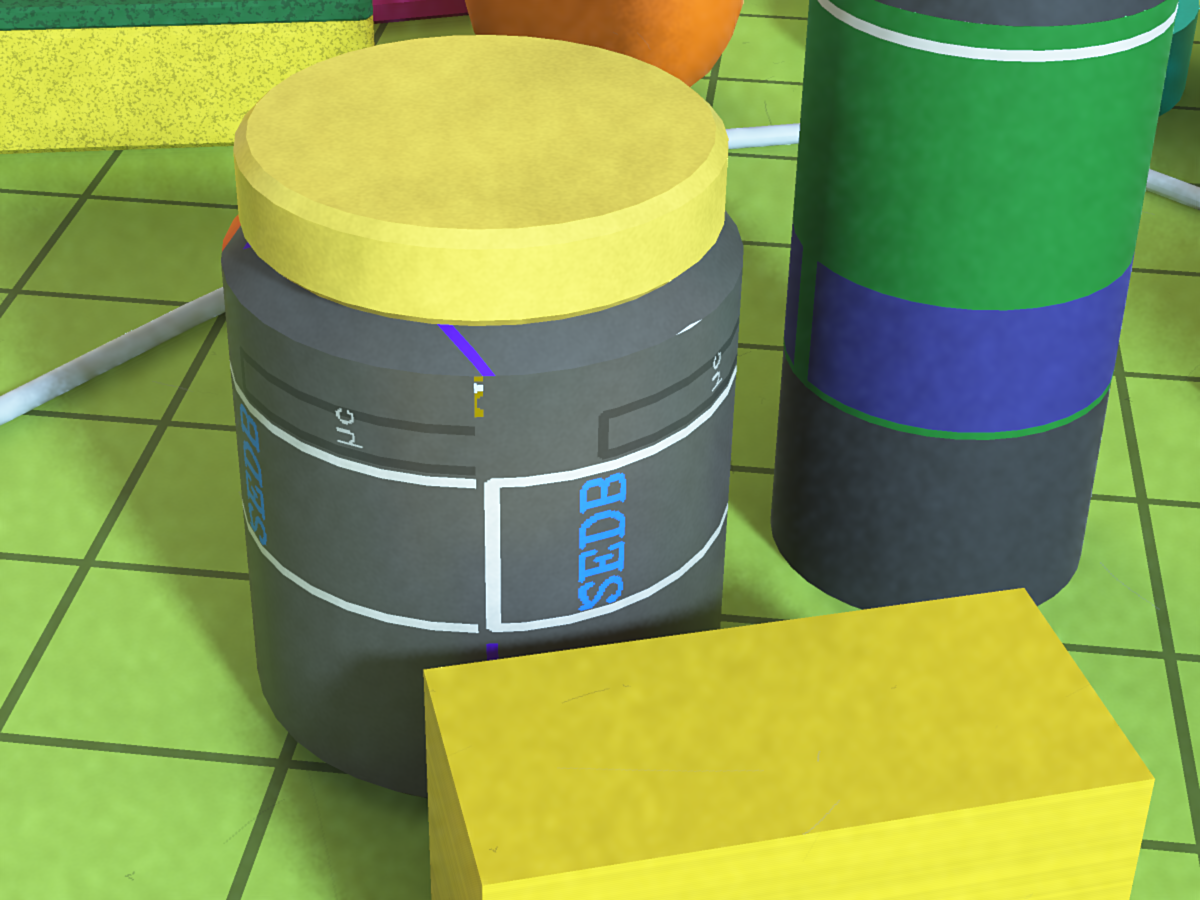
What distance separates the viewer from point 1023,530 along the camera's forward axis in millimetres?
376

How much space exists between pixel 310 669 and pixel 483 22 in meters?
0.262

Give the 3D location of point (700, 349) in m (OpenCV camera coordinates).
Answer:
(0.015, -0.015, 0.309)

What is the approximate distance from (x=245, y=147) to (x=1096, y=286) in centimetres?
14.4

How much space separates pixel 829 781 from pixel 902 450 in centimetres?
10.0

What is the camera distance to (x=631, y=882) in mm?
268

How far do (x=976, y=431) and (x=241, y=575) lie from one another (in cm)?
13.8

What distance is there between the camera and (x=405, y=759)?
0.331 meters

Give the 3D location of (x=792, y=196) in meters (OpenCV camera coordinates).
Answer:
(0.049, -0.064, 0.533)

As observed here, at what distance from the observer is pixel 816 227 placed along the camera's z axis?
36.1 centimetres

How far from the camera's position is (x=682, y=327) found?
30.3 cm

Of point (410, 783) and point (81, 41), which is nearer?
point (410, 783)

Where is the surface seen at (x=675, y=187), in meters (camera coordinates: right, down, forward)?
(0.011, -0.037, 0.297)

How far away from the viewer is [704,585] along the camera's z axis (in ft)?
1.108

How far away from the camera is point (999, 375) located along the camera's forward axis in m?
0.356

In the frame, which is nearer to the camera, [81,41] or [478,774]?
[478,774]

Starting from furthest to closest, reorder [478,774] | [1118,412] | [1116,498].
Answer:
[1118,412]
[1116,498]
[478,774]

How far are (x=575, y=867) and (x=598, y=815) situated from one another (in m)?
0.010

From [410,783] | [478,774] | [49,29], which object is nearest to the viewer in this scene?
[478,774]

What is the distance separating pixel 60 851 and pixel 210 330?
0.543ft

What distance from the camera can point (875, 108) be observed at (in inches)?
13.32

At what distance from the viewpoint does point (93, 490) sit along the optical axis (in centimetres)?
41.6
